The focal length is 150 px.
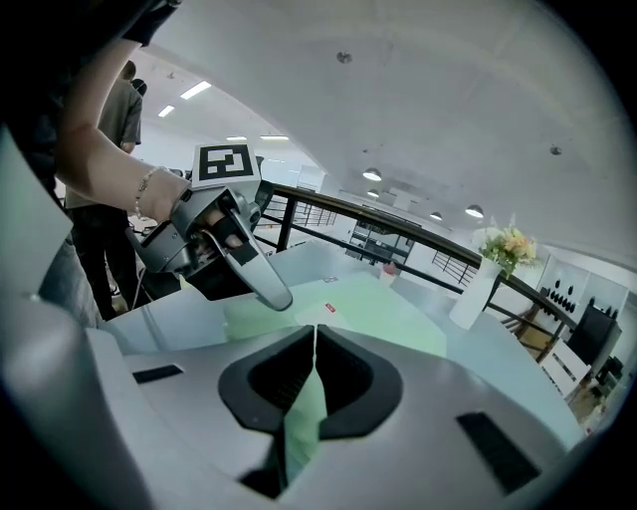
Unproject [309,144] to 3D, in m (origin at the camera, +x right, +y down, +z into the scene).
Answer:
(-0.262, -2.804, 3.460)

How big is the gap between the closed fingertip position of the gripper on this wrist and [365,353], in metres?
0.054

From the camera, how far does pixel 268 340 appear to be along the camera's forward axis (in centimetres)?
7.6

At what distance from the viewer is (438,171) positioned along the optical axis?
345.5 cm

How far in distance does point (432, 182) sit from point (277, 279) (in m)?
5.879

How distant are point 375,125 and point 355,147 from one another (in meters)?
1.096

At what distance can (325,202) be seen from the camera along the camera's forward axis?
0.833 meters

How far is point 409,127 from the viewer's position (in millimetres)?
2419

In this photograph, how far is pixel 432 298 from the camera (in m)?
0.534

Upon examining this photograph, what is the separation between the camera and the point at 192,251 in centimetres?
12.5

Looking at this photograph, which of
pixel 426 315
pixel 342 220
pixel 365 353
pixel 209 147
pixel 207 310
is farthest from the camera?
pixel 342 220

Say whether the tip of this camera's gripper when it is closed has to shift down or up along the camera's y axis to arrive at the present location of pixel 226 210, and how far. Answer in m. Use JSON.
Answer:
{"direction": "up", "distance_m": 0.092}

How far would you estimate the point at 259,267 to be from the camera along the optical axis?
0.130m

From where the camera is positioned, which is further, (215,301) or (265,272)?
(215,301)

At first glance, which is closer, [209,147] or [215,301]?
[209,147]

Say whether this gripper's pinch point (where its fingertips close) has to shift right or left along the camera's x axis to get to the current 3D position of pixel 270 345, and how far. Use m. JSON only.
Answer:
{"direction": "left", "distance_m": 0.019}

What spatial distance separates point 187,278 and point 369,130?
4.317 meters

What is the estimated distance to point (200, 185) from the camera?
0.339ft

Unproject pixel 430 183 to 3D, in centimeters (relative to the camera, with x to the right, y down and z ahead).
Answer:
(371.7, -226.8, 409.2)

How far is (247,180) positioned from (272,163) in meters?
6.071

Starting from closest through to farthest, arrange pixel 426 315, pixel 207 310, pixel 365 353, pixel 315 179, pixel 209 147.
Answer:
pixel 365 353 < pixel 209 147 < pixel 207 310 < pixel 426 315 < pixel 315 179

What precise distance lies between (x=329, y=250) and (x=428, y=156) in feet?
14.782

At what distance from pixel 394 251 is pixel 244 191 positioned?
24.161 feet

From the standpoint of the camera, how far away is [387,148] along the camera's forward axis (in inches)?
135.85

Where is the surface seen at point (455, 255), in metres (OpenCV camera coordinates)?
(0.736, 0.020, 0.648)

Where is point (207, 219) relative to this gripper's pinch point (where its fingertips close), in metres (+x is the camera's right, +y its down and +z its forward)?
(-0.100, -0.084, 0.017)

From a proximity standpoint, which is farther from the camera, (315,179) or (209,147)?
(315,179)
